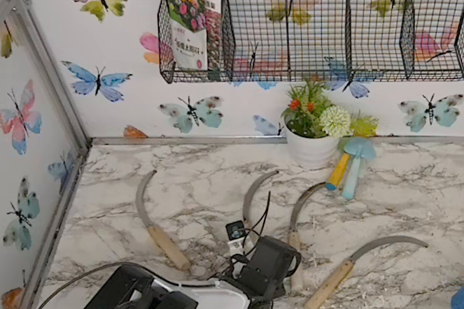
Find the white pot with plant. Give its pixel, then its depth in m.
(315, 127), 1.075 m
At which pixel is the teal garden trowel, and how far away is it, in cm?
(360, 147), 119.1 cm
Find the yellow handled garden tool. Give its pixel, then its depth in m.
(339, 170), 1.152 m
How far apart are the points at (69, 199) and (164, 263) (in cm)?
32.5
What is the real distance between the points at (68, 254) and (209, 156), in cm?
36.1
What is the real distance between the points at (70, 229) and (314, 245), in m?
0.499
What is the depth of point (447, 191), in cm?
113.8
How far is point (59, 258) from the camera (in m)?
1.039
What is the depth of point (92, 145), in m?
1.252
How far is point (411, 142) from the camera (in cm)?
123.8
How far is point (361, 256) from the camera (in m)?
1.030
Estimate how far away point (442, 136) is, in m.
1.264
